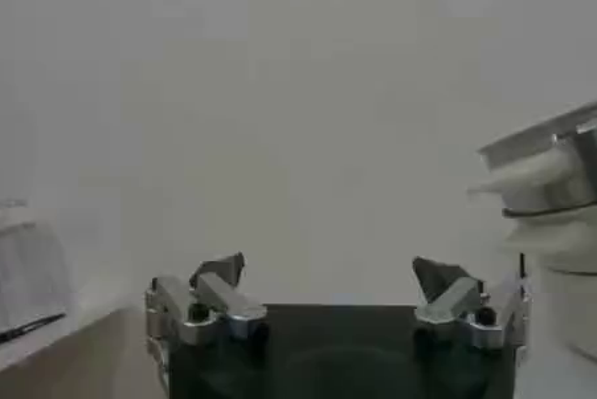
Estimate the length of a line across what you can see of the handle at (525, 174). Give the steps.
Real size ≈ 8.6 cm
Edge pixels: (477, 193), (572, 157)
Apparent size = √((572 - 477)² + (193 - 157)²) = 102 px
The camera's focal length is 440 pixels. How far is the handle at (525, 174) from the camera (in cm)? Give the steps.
Depth = focal length × real size / apparent size = 440 × 8.6 / 102 = 37.1 cm
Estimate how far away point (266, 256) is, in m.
0.692
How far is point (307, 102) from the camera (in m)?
0.693
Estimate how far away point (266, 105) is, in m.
0.691
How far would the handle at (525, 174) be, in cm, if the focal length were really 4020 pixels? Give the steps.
Depth = focal length × real size / apparent size = 4020 × 8.6 / 102 = 338.9 cm
